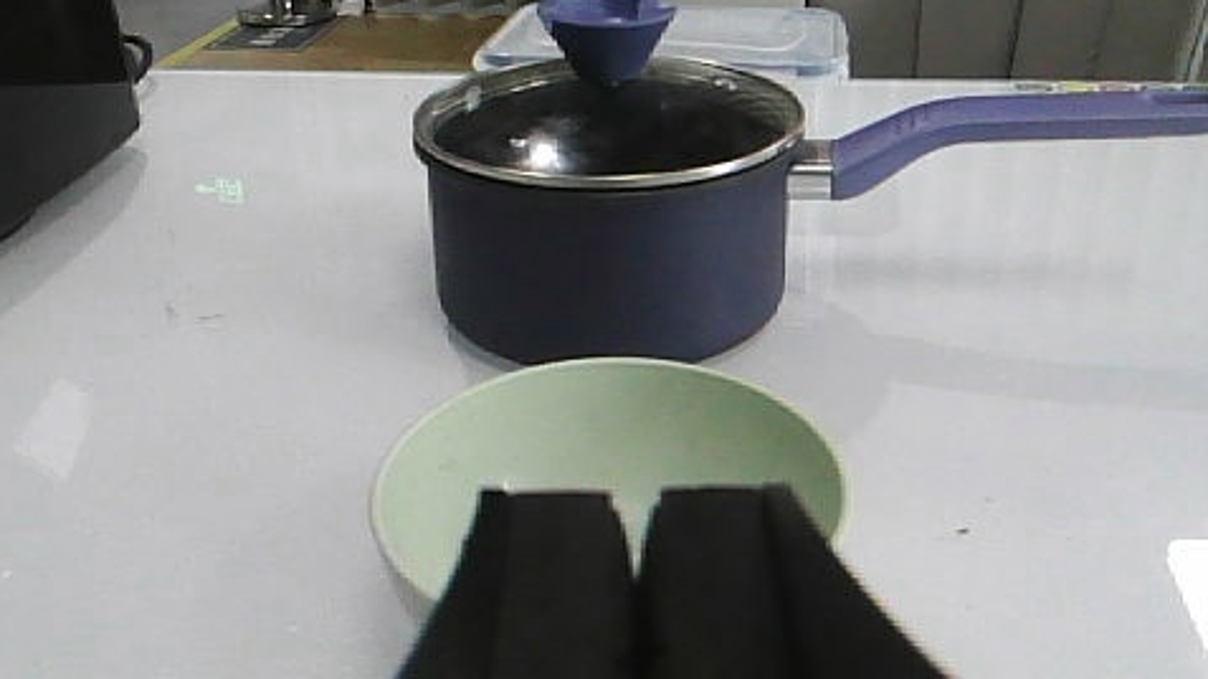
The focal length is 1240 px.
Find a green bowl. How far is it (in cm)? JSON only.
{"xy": [629, 426], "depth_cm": 42.4}
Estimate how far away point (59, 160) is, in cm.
68.9
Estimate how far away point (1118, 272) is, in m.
0.612
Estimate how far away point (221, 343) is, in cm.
55.2
